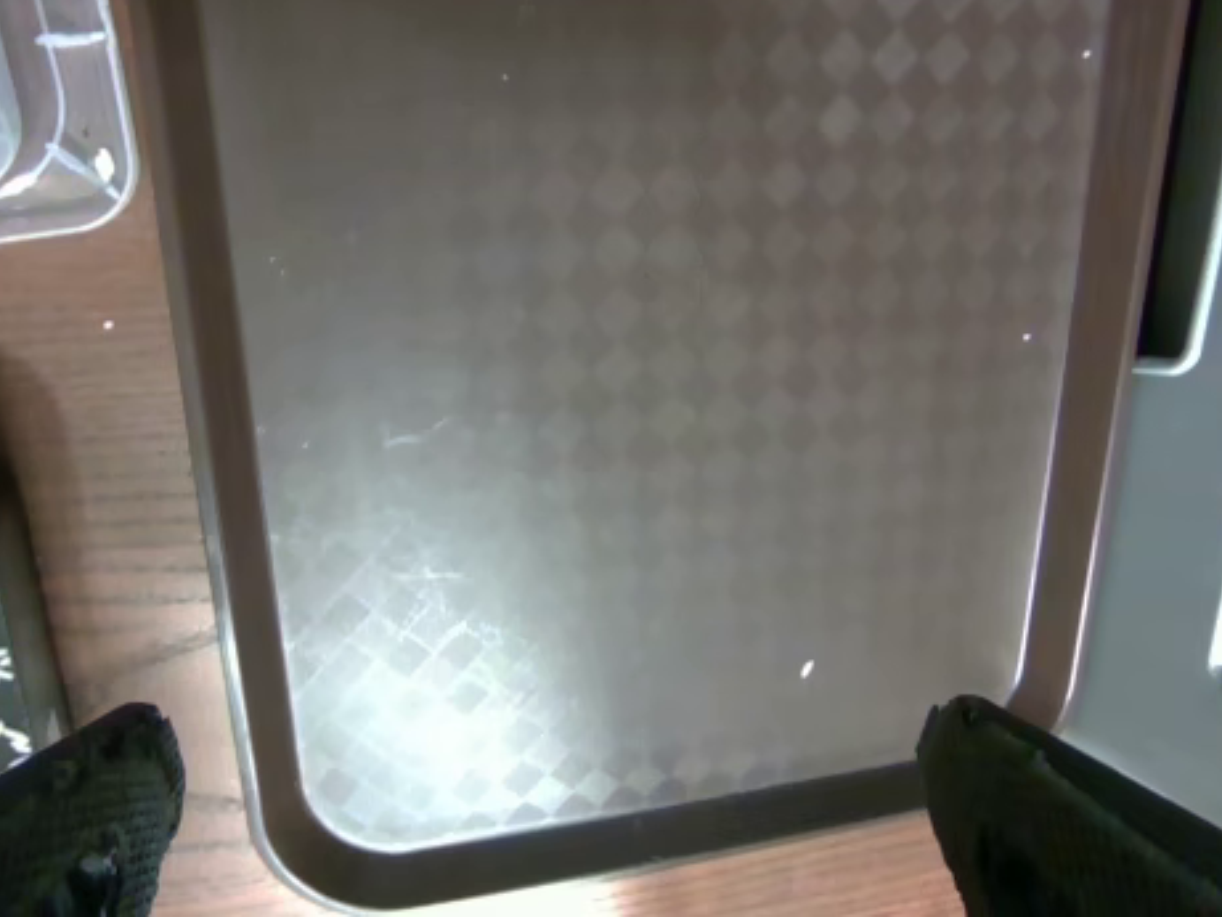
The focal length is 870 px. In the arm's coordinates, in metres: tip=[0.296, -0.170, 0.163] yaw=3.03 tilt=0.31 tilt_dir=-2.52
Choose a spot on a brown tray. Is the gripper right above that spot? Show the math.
Brown tray: at (658, 242)
Going straight down, the gripper lands at: (407, 416)
Offset right in the picture ~ 0.075 m
Offset up in the picture ~ 0.050 m
Picture right, in the arm's axes = (cos(yaw), sin(yaw)) = (cos(3.03), sin(3.03)) = (-0.994, 0.111)
Picture up, in the arm's axes = (-sin(yaw), cos(yaw)) = (-0.111, -0.994)
Move = offset right * picture right + offset up * picture up = 0.075 * (-0.994, 0.111) + 0.050 * (-0.111, -0.994) = (-0.080, -0.041) m
New position = tip + move = (0.296, -0.170) + (-0.080, -0.041) = (0.216, -0.211) m
Length of the move = sqrt((-0.080)**2 + (-0.041)**2) = 0.090 m
Lined up (within 0.02 m)? 0.090 >= 0.02, so no
